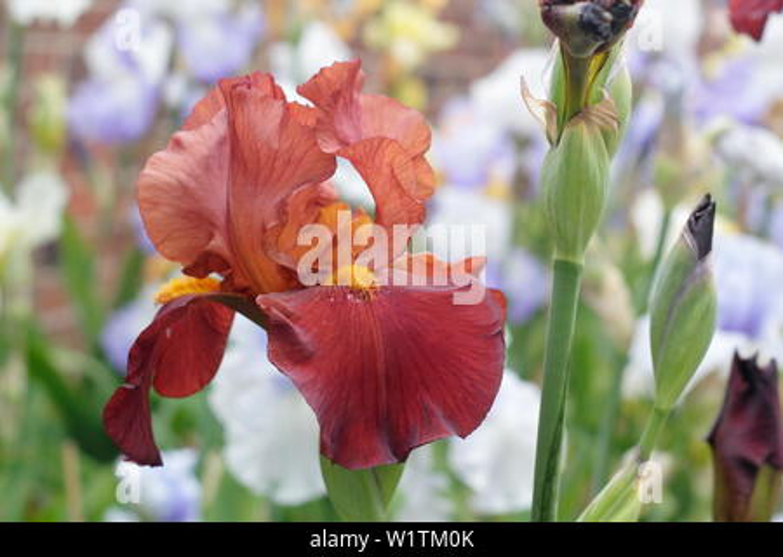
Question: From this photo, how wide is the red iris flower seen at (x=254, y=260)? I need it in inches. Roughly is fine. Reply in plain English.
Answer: About 5 inches across.

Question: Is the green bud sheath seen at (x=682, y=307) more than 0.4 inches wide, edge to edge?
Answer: Yep

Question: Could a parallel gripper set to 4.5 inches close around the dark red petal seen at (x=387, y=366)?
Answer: Yep

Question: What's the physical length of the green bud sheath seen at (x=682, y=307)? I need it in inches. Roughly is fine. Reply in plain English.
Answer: I'd guess 3 inches.

